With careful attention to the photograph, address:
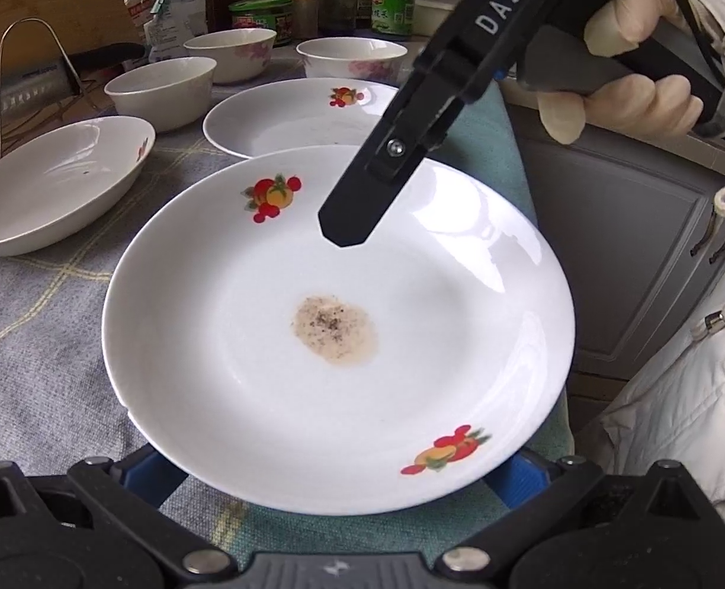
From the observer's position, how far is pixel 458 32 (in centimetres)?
9.9

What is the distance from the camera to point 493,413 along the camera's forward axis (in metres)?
0.140

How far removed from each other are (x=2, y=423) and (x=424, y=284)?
20.8 centimetres

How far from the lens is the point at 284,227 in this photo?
0.213 meters

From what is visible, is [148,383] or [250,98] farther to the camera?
[250,98]

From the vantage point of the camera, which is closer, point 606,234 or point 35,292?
point 35,292

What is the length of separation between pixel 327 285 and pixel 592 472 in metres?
0.138

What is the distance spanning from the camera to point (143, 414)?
118 millimetres

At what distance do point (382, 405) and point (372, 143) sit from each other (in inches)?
3.54

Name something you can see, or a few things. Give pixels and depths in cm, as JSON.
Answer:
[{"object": "steel knife", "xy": [4, 101], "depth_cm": 28.0}, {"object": "brown speckled stain", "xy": [336, 338], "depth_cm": 17.7}]

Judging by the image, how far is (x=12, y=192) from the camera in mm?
278

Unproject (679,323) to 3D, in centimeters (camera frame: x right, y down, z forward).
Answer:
(82.3, 5.8, 92.8)

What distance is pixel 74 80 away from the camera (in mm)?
355

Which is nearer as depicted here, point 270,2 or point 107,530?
point 107,530

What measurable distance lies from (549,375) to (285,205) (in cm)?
14.5

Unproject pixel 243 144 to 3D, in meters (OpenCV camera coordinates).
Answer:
(-0.090, -0.116, 0.318)

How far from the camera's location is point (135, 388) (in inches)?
5.07

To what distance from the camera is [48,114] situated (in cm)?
34.0
